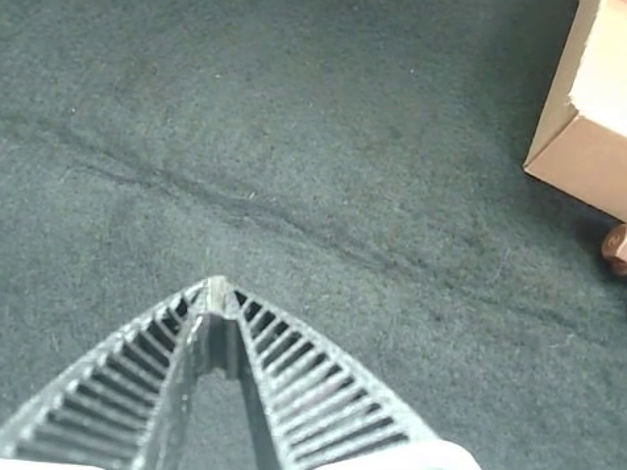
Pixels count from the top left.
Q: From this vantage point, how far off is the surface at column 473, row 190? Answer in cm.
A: 22.5 cm
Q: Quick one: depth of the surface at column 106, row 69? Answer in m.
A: 0.209 m
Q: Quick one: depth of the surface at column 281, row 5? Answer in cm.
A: 24.6 cm
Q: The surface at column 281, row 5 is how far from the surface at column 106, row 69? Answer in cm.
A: 8.1 cm
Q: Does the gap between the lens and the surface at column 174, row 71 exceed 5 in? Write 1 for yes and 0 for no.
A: 1
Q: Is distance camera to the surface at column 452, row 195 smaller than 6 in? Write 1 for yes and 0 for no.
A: 0
